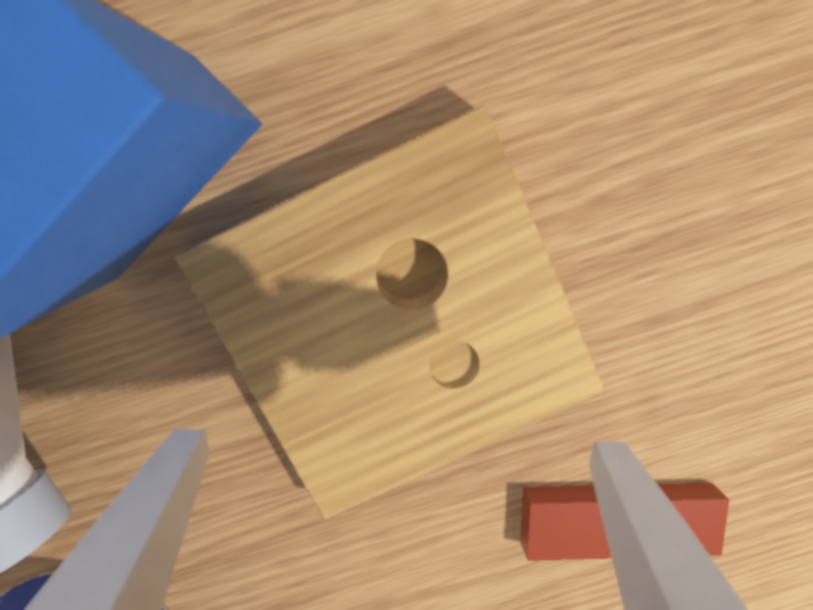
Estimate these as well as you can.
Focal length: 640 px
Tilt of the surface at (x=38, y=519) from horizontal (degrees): 67
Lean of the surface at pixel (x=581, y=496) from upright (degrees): 1
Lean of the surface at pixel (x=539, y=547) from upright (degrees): 90
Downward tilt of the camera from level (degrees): 76
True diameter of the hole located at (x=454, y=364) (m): 0.014
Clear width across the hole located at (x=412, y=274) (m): 0.019
